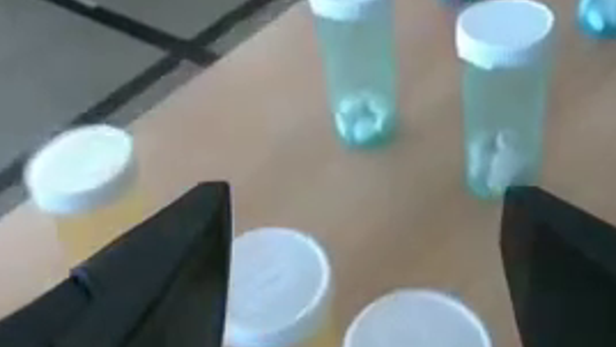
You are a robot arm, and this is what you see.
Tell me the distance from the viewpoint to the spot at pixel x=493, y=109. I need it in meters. The camera is 0.216 meters from the spot at pixel x=493, y=109.
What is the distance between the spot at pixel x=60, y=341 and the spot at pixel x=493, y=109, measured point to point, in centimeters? Close to 17.2 centimeters.
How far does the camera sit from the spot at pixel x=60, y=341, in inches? Roughly 2.5 inches.
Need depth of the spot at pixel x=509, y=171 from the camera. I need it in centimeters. Roughly 23.2 centimeters from the viewpoint.
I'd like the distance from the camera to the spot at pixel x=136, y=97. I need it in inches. Somewhere near 81.1 inches.
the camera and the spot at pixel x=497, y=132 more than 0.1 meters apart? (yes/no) Yes
